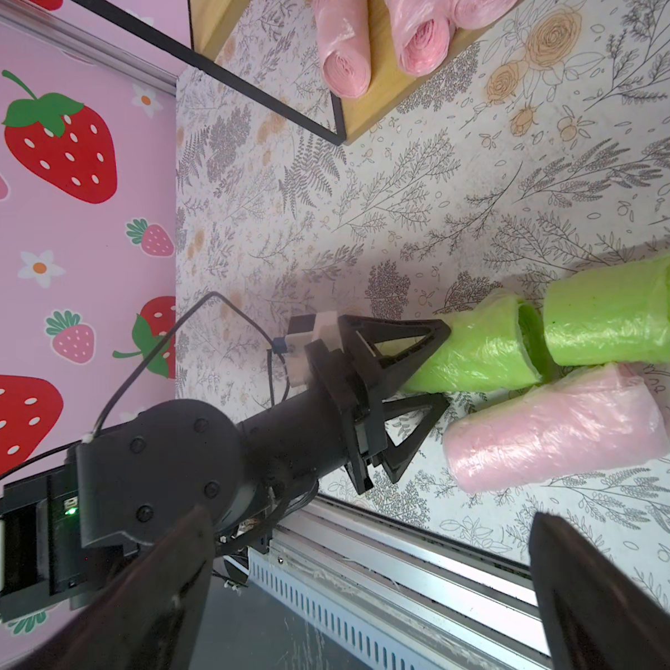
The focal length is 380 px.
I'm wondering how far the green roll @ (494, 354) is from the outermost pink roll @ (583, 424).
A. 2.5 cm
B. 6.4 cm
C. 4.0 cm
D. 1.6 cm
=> B. 6.4 cm
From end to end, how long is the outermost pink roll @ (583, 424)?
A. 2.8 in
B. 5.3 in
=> B. 5.3 in
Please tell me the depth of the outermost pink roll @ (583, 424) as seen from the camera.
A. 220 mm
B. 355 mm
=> A. 220 mm
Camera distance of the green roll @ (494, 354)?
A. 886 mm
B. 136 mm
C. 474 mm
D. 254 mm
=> D. 254 mm
